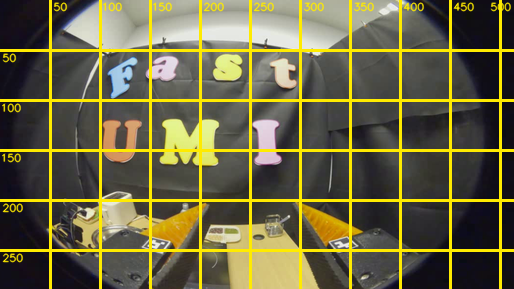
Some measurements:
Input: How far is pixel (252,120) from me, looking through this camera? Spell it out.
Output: Ninety centimetres
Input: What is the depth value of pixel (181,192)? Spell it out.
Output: Seventy-nine centimetres
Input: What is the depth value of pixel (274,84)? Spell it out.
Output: Ninety-three centimetres
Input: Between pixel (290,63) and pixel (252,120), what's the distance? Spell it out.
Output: Fifty-eight centimetres
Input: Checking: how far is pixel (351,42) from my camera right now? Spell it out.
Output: Sixty-six centimetres
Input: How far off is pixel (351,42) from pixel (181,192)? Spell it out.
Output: One hundred forty-nine centimetres
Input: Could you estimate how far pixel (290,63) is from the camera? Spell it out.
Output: Ninety-nine centimetres
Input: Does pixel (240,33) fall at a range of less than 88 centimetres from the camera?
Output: Nope
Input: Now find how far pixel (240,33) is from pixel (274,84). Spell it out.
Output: Seventy-nine centimetres
